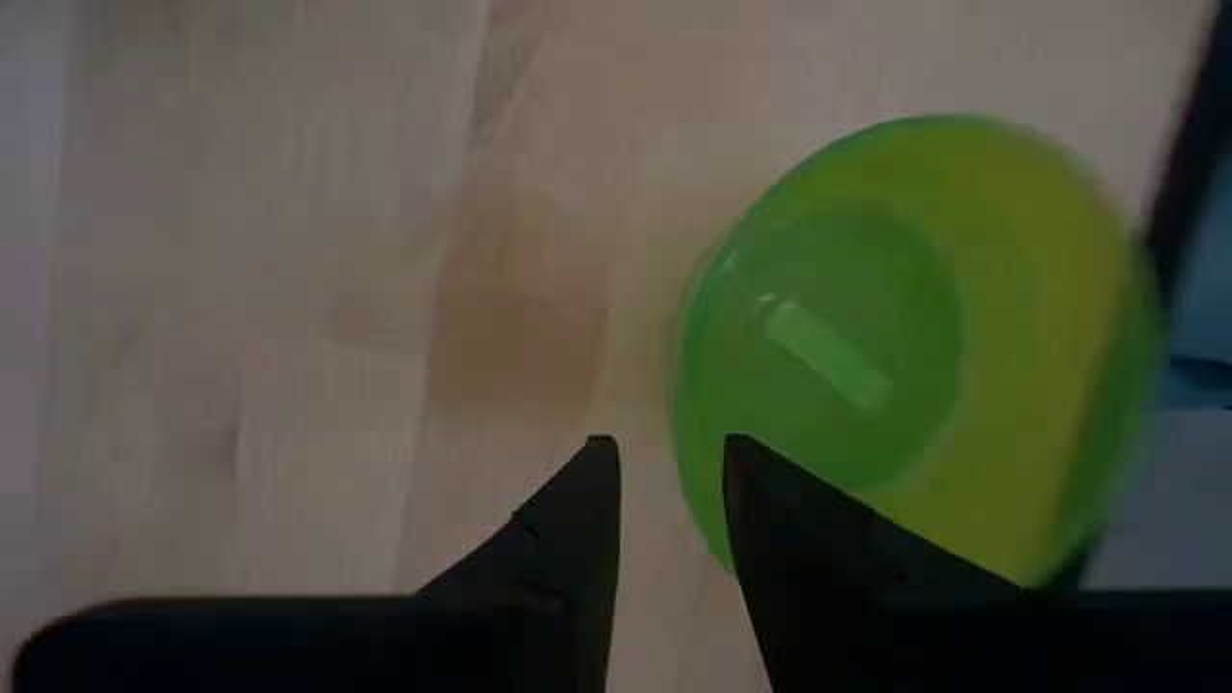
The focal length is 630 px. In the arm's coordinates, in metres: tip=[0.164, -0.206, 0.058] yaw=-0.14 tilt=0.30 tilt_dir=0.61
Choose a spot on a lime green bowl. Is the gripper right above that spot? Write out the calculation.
Lime green bowl: at (921, 333)
Spot straight below the gripper: (603, 386)
Error right in the image ≈ 0.085 m
Error up in the image ≈ 0.015 m
Image right, in the arm's axes = (cos(yaw), sin(yaw)) = (cos(-0.14), sin(-0.14)) = (0.990, -0.140)
Image up, in the arm's axes = (-sin(yaw), cos(yaw)) = (0.140, 0.990)
Move = error right * image right + error up * image up = 0.085 * (0.990, -0.140) + 0.015 * (0.140, 0.990) = (0.086, 0.003) m
Target = tip + move = (0.164, -0.206) + (0.086, 0.003) = (0.250, -0.203) m
Distance to move = sqrt(0.086^2 + 0.003^2) = 0.086 m
Lined up (within 0.02 m)? 0.086 >= 0.02, so no
